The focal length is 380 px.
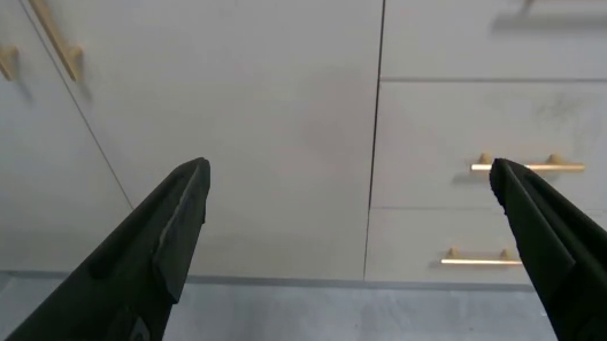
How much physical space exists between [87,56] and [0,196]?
39.0cm

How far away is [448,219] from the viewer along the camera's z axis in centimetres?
60.0

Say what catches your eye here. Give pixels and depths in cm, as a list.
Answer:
- drawer fronts (533, 108): 44.2 cm

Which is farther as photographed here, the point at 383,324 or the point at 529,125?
the point at 383,324

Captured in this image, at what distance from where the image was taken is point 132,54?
44.6 centimetres

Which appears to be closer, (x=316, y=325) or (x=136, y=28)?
(x=136, y=28)

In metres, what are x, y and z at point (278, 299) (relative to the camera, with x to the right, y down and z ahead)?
(-0.052, 0.277, 0.807)

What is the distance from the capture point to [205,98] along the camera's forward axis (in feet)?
1.568

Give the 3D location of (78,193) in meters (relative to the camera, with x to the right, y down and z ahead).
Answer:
(-0.374, 0.039, 0.646)

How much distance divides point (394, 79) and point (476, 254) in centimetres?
40.3

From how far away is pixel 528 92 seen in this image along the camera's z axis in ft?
1.404

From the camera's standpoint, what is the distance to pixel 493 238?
625 mm

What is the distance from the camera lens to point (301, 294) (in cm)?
80.9

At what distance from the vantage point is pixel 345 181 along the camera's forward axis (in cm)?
56.1

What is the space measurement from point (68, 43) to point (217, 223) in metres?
0.348

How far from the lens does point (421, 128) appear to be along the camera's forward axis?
1.563 feet

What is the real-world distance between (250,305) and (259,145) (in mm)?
427
